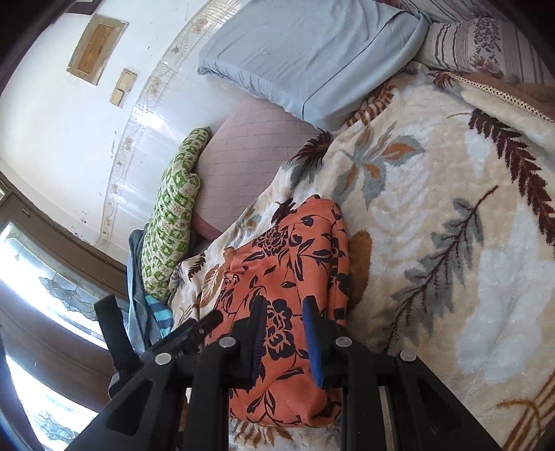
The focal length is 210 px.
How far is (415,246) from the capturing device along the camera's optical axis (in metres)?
0.18

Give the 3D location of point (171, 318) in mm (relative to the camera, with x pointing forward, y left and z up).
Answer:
(648, 387, -262)

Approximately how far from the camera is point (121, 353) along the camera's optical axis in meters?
0.14

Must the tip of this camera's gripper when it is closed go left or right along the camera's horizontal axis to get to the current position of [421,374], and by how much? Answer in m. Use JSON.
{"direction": "right", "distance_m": 0.047}

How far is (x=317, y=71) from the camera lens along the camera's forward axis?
272 mm

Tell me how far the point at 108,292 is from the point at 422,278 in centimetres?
152.3

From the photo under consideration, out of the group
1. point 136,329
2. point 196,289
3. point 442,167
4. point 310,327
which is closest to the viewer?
point 310,327

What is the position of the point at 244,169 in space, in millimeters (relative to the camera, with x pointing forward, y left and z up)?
(533, 98, 197)

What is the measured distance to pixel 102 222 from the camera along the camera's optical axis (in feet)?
3.33

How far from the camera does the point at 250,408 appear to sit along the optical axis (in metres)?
0.14

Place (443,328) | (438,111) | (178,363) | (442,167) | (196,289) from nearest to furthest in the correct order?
(178,363)
(443,328)
(442,167)
(438,111)
(196,289)

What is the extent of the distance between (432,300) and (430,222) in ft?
0.26

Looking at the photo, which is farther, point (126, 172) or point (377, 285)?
point (126, 172)

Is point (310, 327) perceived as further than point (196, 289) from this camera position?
No

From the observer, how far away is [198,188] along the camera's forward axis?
0.57 metres

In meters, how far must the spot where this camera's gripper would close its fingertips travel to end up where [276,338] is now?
0.07

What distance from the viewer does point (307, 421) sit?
0.327 feet

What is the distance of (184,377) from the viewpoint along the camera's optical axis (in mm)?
62

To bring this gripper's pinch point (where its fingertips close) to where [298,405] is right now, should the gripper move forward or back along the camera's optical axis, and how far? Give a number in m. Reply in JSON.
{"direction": "back", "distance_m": 0.020}

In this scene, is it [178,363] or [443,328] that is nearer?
[178,363]

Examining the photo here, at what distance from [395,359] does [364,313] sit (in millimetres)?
130

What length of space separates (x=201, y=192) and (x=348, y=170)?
451mm

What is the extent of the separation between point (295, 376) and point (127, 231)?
137.9 cm

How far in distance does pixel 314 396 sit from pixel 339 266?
12.7cm

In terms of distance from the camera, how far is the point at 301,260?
21.1 centimetres

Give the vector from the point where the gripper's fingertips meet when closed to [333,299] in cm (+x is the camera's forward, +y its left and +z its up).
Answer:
(5.1, -4.4, -1.3)

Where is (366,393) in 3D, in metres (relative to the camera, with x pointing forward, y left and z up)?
(0.049, -0.025, -0.045)
